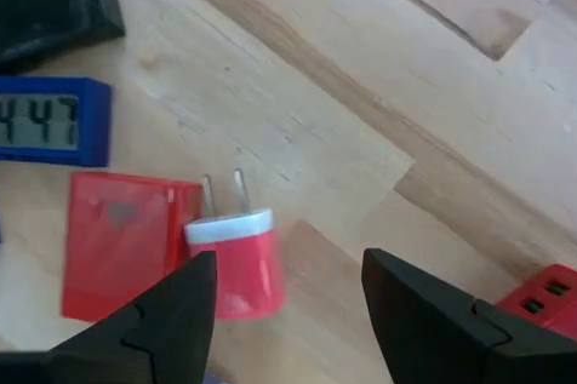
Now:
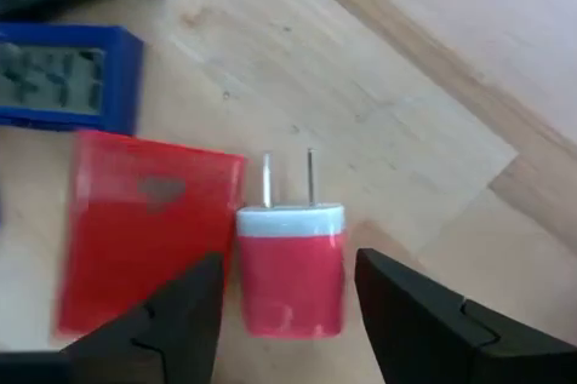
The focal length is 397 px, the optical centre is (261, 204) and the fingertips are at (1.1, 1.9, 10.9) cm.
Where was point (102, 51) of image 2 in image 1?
[75, 97]
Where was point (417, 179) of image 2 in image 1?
[338, 186]
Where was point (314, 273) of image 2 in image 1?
[251, 263]
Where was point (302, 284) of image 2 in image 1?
[242, 272]
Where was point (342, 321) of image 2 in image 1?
[281, 301]
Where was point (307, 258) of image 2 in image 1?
[244, 253]
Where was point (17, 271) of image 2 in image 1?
[20, 282]
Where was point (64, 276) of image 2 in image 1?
[62, 285]
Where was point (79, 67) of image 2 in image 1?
[57, 111]
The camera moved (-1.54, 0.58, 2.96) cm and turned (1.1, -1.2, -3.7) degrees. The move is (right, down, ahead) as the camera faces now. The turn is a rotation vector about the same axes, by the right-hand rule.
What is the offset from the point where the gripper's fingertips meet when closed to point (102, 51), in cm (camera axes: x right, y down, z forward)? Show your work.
Match in image 1: (75, 97)
Lens distortion: small
With the camera's turn undone = (75, 97) rotated by (-1.1, 1.2, 3.7) degrees = (93, 95)
Shift in y = 95 − 51 = 44 px
Pixels from centre = 95 − 204 = -109 px
Depth = (focal length × move down − pixels from centre × move ahead) / shift = (397 × 0.58 − (-109) × 2.96) / 44 = (230.26 − (-322.64)) / 44 = 552.9 / 44 = 12.6 cm
Right of the camera = (x − centre x) × depth / focal length = (102 − 261) × 12.6 / 397 = -5.0 cm
Down from the camera = (y − centre y) × depth / focal length = (51 − 204) × 12.6 / 397 = -4.9 cm
From the fingertips = (right, down, depth) − fingertips = (-5.0, -4.9, 12.6) − (1.1, 1.9, 10.9) = (-6.1, -6.8, 1.7) cm
Would the fingertips close on that exact spot? no
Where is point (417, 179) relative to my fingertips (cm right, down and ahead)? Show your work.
Match in image 1: (338, 186)
Lens distortion: small
With the camera's turn undone = (338, 186) rotated by (-1.1, 1.2, 3.7) degrees = (347, 199)
Shift in x = 347 − 417 = -70 px
Pixels from centre = 347 − 261 = 86 px
Depth = (focal length × move right − pixels from centre × move ahead) / shift = (397 × (-1.54) − 86 × 2.96) / (-70) = (-611.38 − 254.56) / (-70) = -865.94 / (-70) = 12.4 cm
Right of the camera = (x − centre x) × depth / focal length = (417 − 261) × 12.4 / 397 = 4.9 cm
Down from the camera = (y − centre y) × depth / focal length = (179 − 204) × 12.4 / 397 = -0.8 cm
From the fingertips = (right, down, depth) − fingertips = (4.9, -0.8, 12.4) − (1.1, 1.9, 10.9) = (3.8, -2.7, 1.5) cm
Would the fingertips close on that exact spot? no
